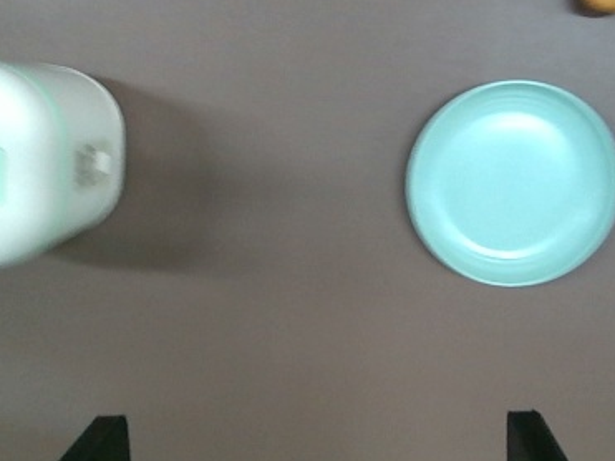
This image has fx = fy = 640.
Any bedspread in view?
No
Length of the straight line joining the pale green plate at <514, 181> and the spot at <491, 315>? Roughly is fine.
14 cm
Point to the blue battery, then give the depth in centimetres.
Not in frame
